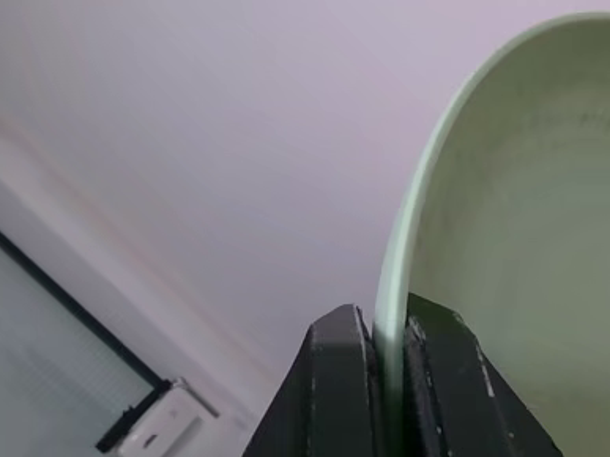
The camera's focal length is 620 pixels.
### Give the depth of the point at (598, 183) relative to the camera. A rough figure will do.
15 cm

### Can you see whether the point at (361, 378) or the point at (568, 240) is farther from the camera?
the point at (568, 240)

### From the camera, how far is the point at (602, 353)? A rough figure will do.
14 cm

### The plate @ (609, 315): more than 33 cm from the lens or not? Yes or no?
no

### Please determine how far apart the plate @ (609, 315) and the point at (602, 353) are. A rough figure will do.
1 cm

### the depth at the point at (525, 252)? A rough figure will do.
13 cm

